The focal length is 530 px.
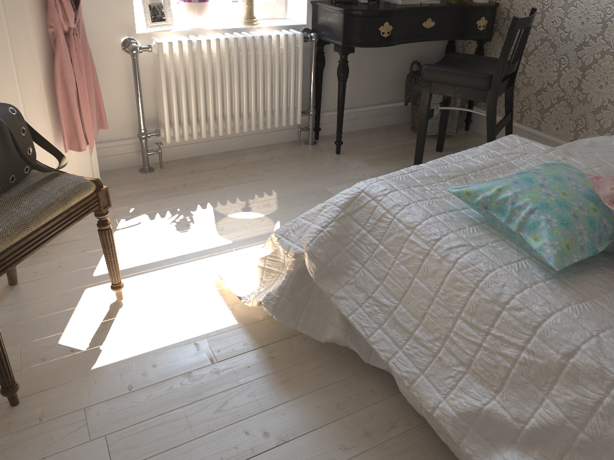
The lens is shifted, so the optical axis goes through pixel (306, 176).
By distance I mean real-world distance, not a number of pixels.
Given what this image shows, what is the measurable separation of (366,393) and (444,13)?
223 cm

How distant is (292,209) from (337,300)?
105 centimetres

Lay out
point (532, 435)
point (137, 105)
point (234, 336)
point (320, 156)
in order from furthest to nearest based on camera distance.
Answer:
1. point (320, 156)
2. point (137, 105)
3. point (234, 336)
4. point (532, 435)

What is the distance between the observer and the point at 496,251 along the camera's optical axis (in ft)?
4.04

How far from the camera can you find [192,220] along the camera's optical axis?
2.33m

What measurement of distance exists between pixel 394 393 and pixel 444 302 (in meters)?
0.41

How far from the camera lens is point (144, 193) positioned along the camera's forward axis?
2558 millimetres

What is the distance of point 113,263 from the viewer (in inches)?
68.8

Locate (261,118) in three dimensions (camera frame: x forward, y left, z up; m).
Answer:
(2.93, 0.25, 0.32)

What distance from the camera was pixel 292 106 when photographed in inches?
118

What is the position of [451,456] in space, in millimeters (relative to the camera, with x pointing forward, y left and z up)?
(1307, -356, -691)

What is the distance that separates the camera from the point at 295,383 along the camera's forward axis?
1.50m

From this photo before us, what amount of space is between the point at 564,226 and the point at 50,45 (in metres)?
1.92

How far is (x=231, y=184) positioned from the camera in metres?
2.68

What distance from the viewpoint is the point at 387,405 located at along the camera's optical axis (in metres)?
1.44

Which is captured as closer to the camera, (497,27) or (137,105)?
(137,105)

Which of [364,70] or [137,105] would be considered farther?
[364,70]

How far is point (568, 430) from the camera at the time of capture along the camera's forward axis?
0.95 m

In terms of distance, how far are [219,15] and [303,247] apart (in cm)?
192

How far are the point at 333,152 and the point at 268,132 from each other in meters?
0.41

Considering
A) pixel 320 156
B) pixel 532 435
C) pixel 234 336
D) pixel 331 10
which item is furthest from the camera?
pixel 320 156

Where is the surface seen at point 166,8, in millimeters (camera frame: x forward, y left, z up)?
(2697, 717, 858)

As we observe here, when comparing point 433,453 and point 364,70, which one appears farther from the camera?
point 364,70
